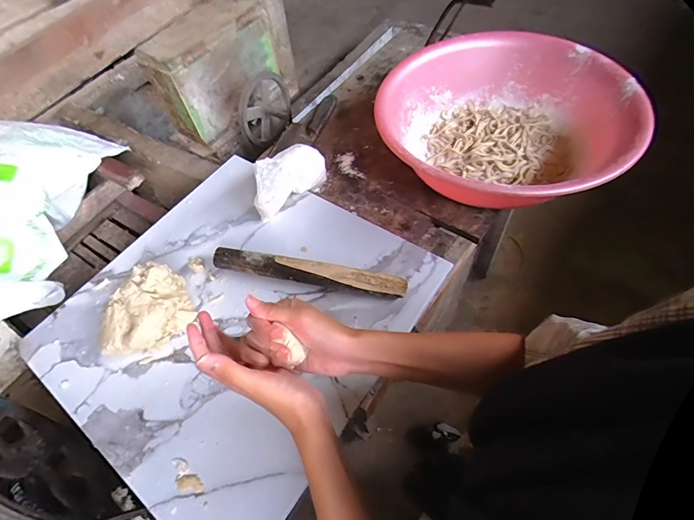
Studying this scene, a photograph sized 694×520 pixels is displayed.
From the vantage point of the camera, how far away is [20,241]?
0.884 m

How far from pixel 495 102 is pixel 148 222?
3.505ft

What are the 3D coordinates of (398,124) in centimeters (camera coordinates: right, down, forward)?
(9.6, -25.1, 69.8)

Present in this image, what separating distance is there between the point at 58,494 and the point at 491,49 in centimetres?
100.1

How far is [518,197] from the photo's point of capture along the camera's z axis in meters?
0.529

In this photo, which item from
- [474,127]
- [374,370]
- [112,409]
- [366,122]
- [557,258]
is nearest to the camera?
[374,370]

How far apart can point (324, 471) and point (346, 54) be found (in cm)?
250.1

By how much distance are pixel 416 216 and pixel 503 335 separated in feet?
1.041

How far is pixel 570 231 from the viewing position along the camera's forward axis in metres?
1.660

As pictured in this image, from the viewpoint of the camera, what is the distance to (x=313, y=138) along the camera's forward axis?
2.547 feet

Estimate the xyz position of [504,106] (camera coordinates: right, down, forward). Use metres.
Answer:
(0.323, -0.316, 0.773)

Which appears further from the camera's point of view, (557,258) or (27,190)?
(557,258)

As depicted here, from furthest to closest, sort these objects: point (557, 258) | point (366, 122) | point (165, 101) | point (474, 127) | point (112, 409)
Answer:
point (557, 258)
point (165, 101)
point (366, 122)
point (474, 127)
point (112, 409)

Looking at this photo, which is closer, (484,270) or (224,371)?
(224,371)

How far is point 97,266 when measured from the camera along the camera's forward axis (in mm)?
1168

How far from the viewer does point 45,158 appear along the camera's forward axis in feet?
3.065

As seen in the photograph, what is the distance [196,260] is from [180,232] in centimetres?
9.3

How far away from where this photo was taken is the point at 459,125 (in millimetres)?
750

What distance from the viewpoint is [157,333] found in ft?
1.742

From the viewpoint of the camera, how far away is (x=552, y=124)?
2.375 ft

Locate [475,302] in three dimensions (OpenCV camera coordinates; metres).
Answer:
(0.511, 0.169, 1.499)

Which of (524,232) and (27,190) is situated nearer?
(27,190)

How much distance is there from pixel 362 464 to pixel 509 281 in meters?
0.900
